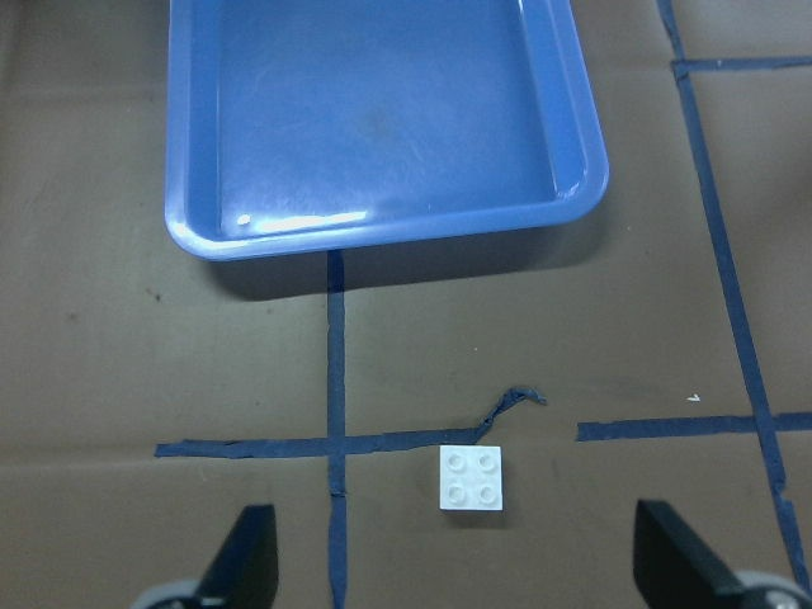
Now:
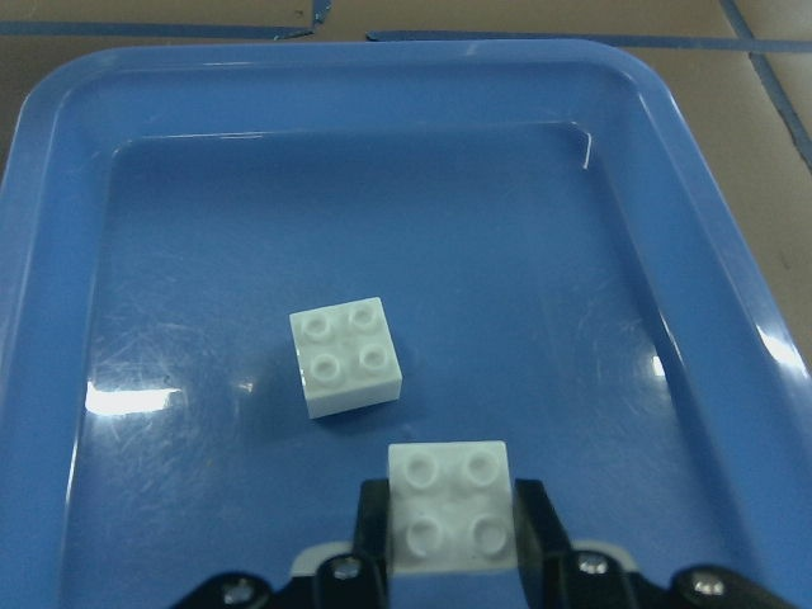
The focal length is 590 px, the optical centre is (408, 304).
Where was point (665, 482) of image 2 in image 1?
[498, 64]
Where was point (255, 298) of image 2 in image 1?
out of view
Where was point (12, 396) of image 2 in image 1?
[191, 20]
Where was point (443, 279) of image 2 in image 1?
out of view
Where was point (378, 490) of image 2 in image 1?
on the gripper
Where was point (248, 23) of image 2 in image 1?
out of view
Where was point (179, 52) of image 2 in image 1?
out of view
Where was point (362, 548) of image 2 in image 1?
on the gripper
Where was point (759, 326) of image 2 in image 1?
out of view
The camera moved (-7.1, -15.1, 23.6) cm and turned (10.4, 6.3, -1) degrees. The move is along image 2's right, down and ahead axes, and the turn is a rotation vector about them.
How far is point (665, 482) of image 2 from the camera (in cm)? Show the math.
In image 1: (498, 64)
Lens distortion: small
Corrected for the turn = (498, 64) rotated by (-10.4, -6.3, 1) degrees = (432, 184)
Shift in y = 184 − 482 = -298 px
Pixels from centre = 184 − 304 = -120 px
Depth = (focal length × move down − pixels from centre × move ahead) ÷ shift = (590 × (-15.1) − (-120) × 23.6) ÷ (-298) = (-8909 − (-2832)) ÷ (-298) = -6077 ÷ (-298) = 20.4 cm
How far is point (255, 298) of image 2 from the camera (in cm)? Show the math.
In image 1: out of view, so can't triangulate
Estimated depth ≈ 22.7 cm
